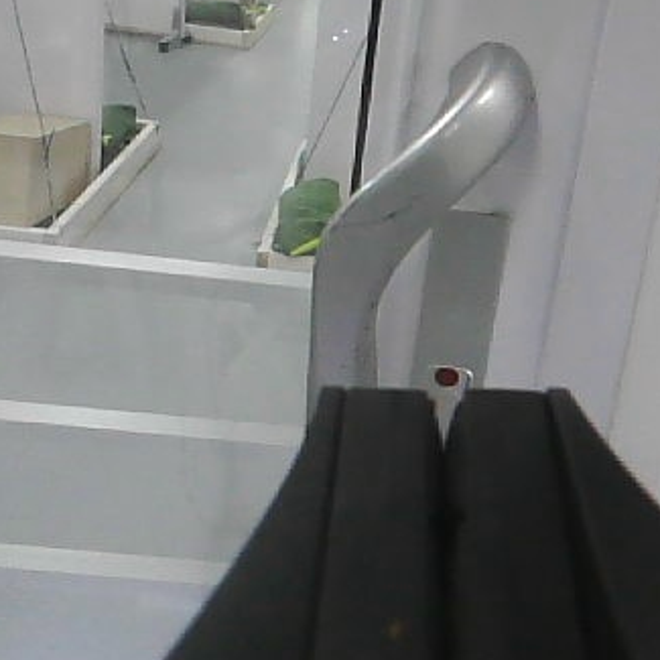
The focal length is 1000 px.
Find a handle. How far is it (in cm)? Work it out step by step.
Position in the image: (407, 198)
Edge pixels: (307, 383), (502, 45)
Apparent size = sqrt((502 - 307)**2 + (383 - 45)**2) = 390 px
Physical size ~ 13.1 cm
Distance from the camera = focal length * physical size / apparent size = 1000 * 13.1 / 390 = 33.6 cm
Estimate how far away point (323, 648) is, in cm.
7.4
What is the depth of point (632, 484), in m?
0.094
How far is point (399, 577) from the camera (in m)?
0.082
